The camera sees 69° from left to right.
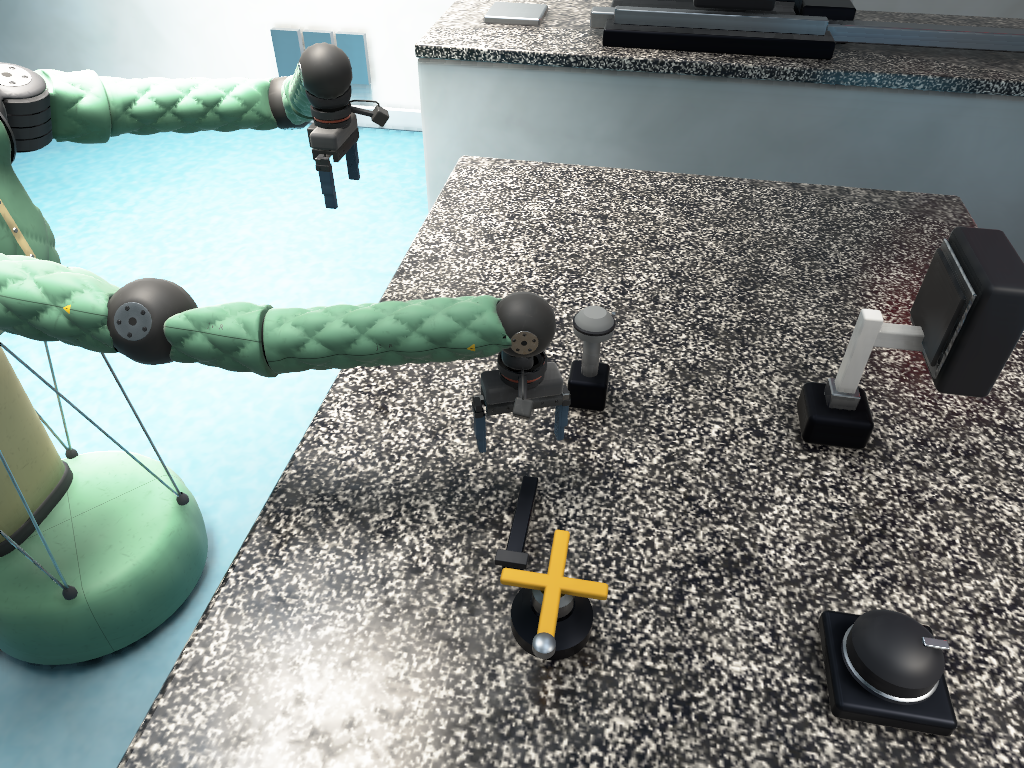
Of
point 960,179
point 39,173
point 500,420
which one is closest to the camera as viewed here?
point 500,420

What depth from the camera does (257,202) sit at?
11.538 ft

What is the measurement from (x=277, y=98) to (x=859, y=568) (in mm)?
1463

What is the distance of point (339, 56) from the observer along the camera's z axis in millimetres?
1227

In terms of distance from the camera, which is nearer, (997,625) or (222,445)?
(997,625)

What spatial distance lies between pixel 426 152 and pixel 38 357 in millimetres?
1581

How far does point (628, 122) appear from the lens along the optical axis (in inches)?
106.85

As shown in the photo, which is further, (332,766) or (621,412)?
(621,412)

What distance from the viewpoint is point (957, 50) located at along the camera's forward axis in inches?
103.81

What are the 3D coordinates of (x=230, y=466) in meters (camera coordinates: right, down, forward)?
(-0.837, 0.245, 2.228)

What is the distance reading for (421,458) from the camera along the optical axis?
1.179m

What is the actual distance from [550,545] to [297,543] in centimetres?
35.5

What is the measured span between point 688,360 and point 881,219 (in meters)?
0.779

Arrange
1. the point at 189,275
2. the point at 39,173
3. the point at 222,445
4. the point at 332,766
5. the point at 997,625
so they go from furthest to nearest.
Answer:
the point at 39,173, the point at 189,275, the point at 222,445, the point at 997,625, the point at 332,766

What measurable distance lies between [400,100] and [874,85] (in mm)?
2492

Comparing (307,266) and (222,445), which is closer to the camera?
(222,445)

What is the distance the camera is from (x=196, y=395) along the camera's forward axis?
247.0 centimetres

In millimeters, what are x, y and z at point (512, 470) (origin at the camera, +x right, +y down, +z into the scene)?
(1, 134, 1161)

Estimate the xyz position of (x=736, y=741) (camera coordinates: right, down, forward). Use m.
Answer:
(0.253, 0.403, 0.846)

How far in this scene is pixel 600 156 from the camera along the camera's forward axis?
2.814 m

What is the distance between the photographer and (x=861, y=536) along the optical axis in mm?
1067

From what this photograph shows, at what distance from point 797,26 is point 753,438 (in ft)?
6.402

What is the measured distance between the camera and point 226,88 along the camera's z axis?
5.177 feet
